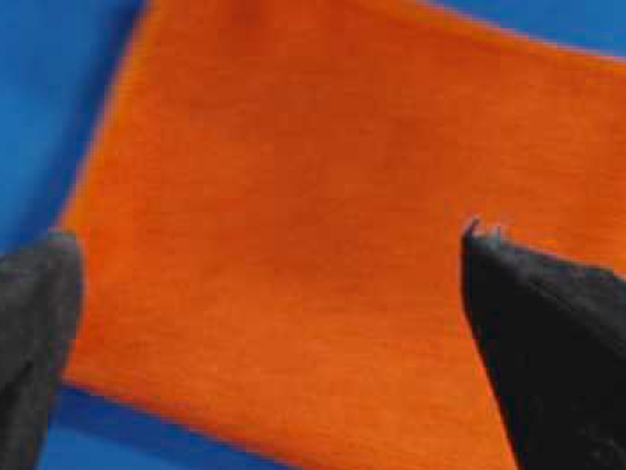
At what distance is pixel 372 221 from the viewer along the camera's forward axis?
1.002 ft

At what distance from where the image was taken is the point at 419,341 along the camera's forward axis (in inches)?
11.52

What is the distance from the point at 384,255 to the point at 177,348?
61 millimetres

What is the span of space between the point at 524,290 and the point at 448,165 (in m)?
0.192

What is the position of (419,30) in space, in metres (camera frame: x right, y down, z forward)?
(0.032, -0.061, 0.337)

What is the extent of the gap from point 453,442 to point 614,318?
180 millimetres

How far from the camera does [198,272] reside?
0.294 m

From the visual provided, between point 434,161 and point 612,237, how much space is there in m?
0.052

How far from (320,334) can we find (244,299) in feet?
0.071

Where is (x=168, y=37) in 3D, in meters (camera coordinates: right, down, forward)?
(-0.042, -0.058, 0.327)

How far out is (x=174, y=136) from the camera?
0.312 m

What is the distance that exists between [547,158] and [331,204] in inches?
2.45

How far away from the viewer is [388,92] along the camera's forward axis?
12.80 inches

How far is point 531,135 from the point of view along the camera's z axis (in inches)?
12.66

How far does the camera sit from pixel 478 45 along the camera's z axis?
33.6 cm

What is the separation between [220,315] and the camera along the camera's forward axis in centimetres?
29.0

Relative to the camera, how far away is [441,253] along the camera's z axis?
304 millimetres

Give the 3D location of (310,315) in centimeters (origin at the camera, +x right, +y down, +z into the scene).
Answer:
(-0.1, 2.1, 29.2)
